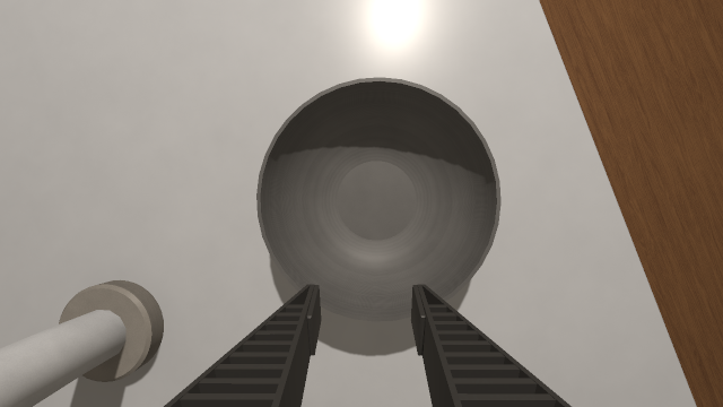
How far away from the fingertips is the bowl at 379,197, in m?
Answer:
approx 0.182 metres
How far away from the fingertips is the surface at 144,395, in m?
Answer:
approx 0.320 metres
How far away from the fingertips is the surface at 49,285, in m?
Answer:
approx 0.368 metres
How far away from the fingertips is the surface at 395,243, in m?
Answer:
approx 0.176 metres
